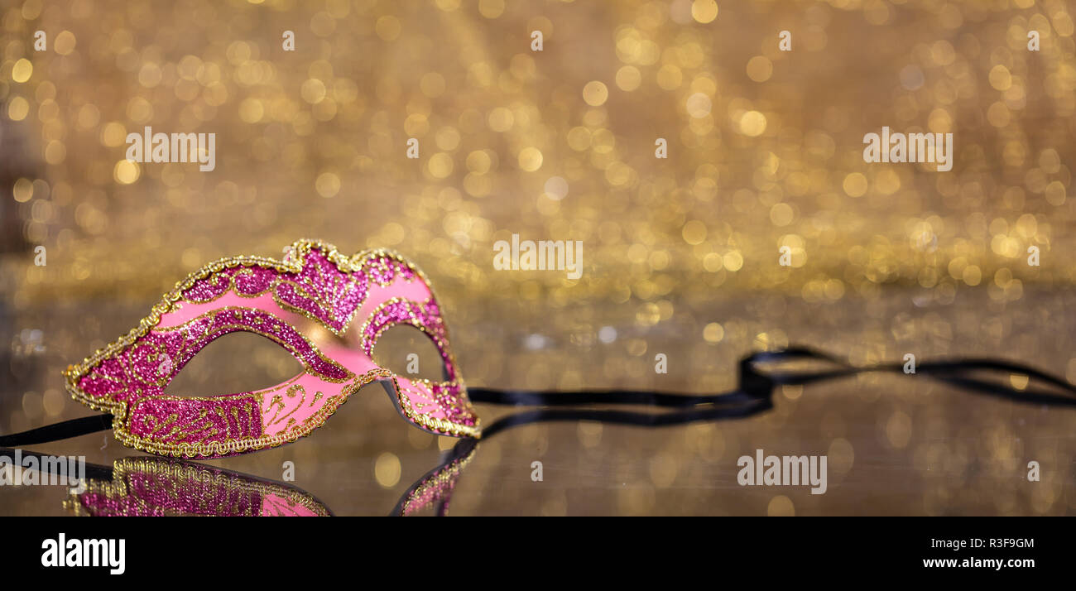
1. I'd like to know which is nearer the camera: the pink carnival mask or the surface at x=790, y=286.
1) the surface at x=790, y=286
2) the pink carnival mask
2) the pink carnival mask
2. What is the true 3D distance from the mask eye hole seen at x=233, y=367 to the pink carnival mask seen at x=278, y=321?
1) 5.1 cm
2) 15.9 cm
3) 2.9 cm
4) 9.0 cm
2) 15.9 cm
3. Camera distance of the mask eye hole seen at x=233, y=367?
1) 110.2 cm
2) 60.9 cm
2) 60.9 cm
4. how far away is the surface at x=1030, y=37 from the camera in this shot
1) 46.4 cm
2) 27.9 cm
3) 77.0 cm
3) 77.0 cm
5. Please report the distance between the lens and the surface at x=387, y=150.
1) 76.7 cm
2) 160.8 cm
1) 76.7 cm
